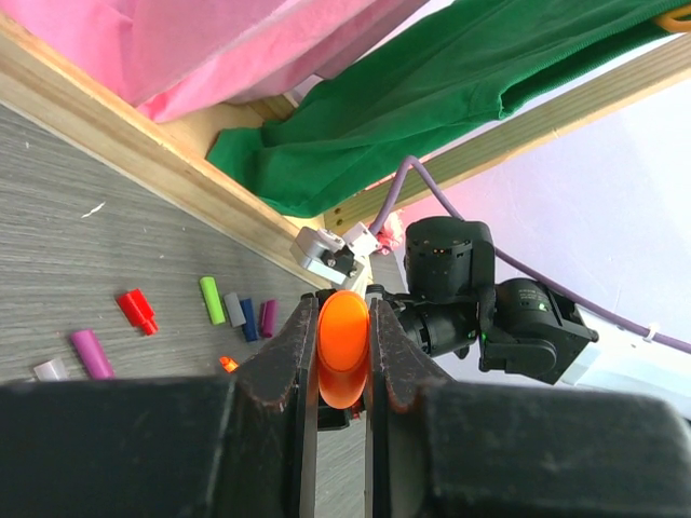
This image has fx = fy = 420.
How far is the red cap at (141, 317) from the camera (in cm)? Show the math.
Actual size ≈ 3.3 cm
Edges: (127, 293), (151, 334)
Apparent size = √((151 - 127)² + (334 - 293)²) = 48 px
Depth = focal length × actual size / apparent size = 420 × 3.3 / 48 = 28.9 cm
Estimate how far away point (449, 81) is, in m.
0.405
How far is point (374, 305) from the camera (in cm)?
13.3
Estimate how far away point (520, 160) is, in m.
0.866
